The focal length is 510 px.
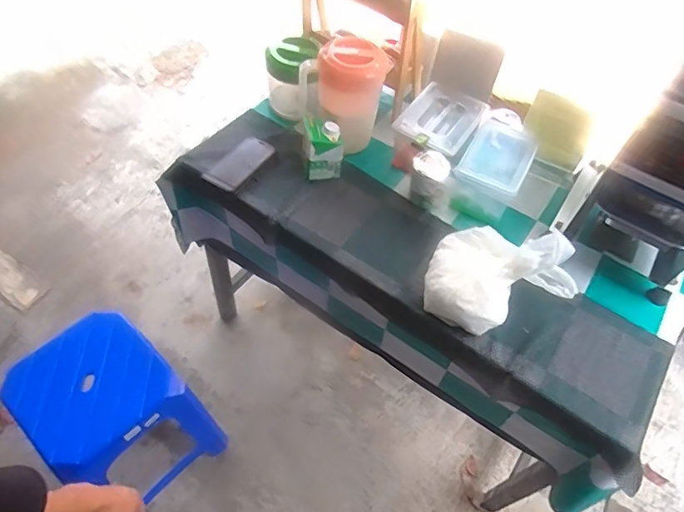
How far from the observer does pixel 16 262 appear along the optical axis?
1608mm

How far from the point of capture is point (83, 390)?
1.015 meters

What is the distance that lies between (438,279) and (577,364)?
0.916 feet

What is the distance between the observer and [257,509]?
1303 mm

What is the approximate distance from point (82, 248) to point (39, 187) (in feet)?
0.957

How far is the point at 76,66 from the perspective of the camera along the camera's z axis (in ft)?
6.644

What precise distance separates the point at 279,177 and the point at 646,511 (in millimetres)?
1287

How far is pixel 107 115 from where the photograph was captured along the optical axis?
1928 mm

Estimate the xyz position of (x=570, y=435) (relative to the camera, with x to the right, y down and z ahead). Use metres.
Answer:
(0.389, 0.305, 0.869)

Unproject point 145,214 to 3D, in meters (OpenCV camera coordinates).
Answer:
(-0.676, -0.141, 1.753)

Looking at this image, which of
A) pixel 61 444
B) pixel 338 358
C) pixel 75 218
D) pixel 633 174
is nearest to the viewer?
pixel 633 174

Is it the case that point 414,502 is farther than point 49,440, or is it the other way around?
point 414,502

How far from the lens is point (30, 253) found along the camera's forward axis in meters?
1.668

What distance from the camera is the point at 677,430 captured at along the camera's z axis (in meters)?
1.483

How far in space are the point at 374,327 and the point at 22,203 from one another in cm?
136.0

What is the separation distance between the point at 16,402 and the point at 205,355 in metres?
0.576

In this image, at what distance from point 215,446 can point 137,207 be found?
881mm

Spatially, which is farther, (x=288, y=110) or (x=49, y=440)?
(x=288, y=110)

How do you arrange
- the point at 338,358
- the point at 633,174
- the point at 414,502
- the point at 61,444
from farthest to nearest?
the point at 338,358 → the point at 414,502 → the point at 61,444 → the point at 633,174

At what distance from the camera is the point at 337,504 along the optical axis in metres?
1.331

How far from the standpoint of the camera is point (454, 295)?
0.859 meters

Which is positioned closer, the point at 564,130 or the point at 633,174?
the point at 633,174

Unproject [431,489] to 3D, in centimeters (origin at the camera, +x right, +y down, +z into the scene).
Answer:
(23.8, 62.0, 135.5)
